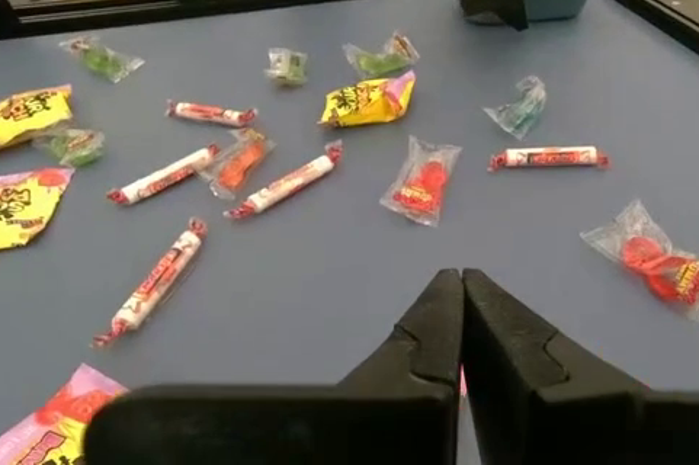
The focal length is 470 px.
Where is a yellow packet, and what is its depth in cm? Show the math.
Pixel: (369, 102)
Endpoints: (323, 111), (410, 94)
Size in the image = sqrt((410 - 323)^2 + (111 - 94)^2) = 89 px
True size: about 7.1 cm
Distance = focal length * true size / size in the image = 470 * 7.1 / 89 = 37.5 cm
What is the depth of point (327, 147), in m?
0.352
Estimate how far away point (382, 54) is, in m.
0.454
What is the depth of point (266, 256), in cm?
27.7
